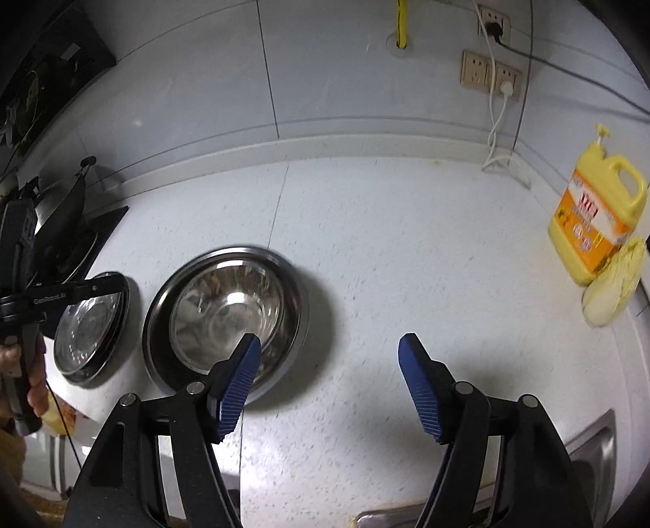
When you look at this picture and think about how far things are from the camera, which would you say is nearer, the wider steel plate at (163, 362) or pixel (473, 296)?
wider steel plate at (163, 362)
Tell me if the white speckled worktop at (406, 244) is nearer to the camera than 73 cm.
yes
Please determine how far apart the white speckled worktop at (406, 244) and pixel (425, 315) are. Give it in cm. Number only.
10.8
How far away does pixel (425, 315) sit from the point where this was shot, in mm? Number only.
248
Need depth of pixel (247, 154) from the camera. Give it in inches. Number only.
18.8
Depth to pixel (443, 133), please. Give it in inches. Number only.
17.7
